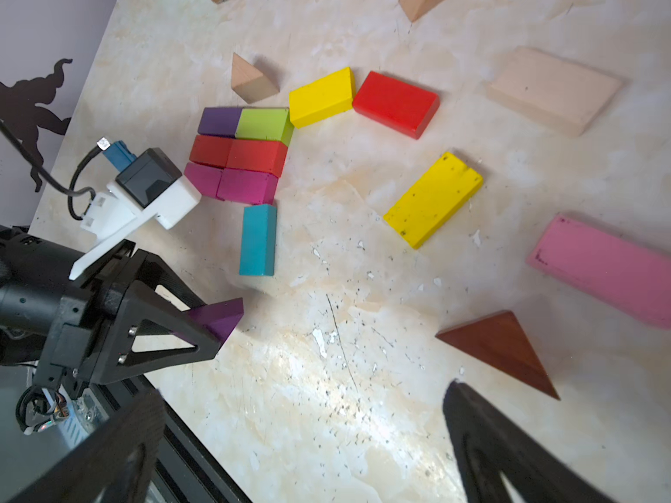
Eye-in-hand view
Operator: Which one is the hand closer to, the purple block near (218, 124) or the teal block near (258, 215)?
A: the purple block B: the teal block
Robot: B
Operator: Tell me which way, left or right, the TCP should go for the yellow block near (450, 182).
A: right B: left
Robot: A
Operator: What's the range from the camera to the yellow block near (450, 182)?
A: 0.422 metres B: 0.204 metres C: 0.098 metres
Robot: B
